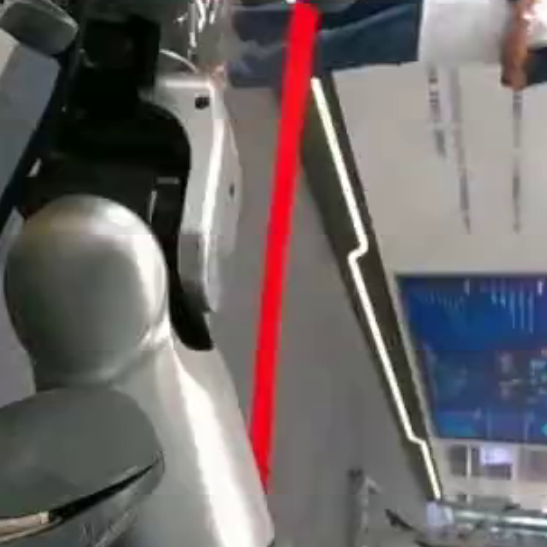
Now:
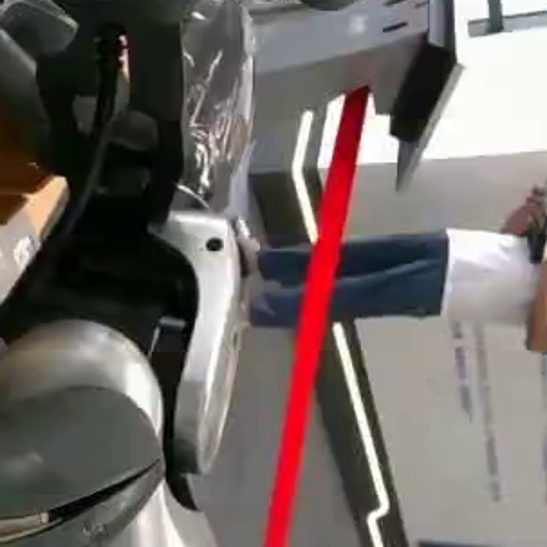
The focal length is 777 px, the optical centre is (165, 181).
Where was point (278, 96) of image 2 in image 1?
out of view
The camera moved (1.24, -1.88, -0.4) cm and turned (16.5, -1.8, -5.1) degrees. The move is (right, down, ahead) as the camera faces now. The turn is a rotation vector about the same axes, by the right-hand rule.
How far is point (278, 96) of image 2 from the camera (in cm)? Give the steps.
In image 1: out of view, so can't triangulate
Estimated depth ≈ 132.7 cm
